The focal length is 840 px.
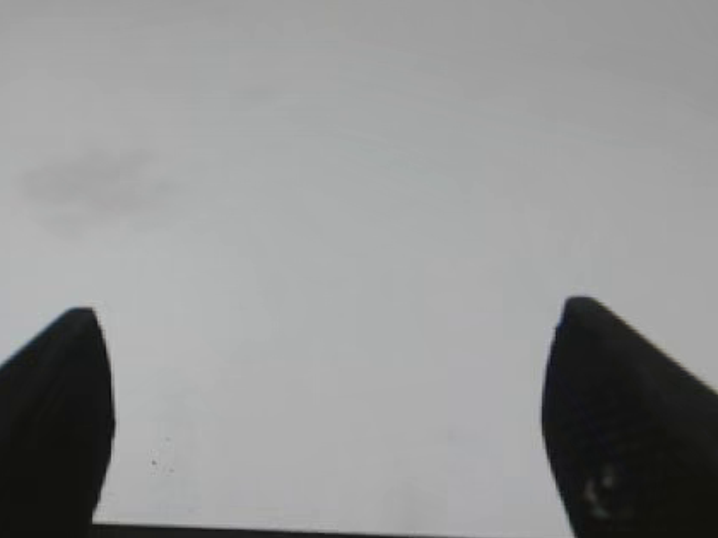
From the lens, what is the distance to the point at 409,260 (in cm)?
35.7

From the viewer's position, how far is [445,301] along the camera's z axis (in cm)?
35.2

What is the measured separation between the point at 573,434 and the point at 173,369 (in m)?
0.247

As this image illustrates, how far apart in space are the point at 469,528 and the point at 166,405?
0.125 m

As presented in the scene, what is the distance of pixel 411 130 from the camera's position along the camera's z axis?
37.5 cm

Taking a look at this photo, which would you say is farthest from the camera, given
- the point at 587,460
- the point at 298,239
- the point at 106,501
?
the point at 298,239

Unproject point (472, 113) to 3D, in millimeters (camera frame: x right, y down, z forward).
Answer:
(52, -71, 380)

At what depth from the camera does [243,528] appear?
12.69 inches

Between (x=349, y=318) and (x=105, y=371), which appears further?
(x=349, y=318)

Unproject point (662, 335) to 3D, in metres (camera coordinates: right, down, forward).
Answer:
(0.125, 0.027, 0.353)

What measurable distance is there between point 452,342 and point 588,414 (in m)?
0.241

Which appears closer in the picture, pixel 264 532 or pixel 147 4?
pixel 264 532

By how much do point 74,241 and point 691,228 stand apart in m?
0.264

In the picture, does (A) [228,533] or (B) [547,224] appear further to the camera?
(B) [547,224]

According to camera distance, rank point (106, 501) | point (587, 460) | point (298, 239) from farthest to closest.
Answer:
1. point (298, 239)
2. point (106, 501)
3. point (587, 460)

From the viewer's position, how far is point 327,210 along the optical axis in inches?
14.24

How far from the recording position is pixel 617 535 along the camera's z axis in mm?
102

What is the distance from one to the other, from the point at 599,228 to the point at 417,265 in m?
0.081

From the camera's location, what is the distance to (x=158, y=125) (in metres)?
0.369

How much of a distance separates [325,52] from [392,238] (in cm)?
9.7

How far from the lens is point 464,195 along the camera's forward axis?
0.367m

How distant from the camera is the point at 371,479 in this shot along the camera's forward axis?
32.9 cm

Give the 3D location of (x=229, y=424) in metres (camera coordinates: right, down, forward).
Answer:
(-0.050, 0.060, 0.333)
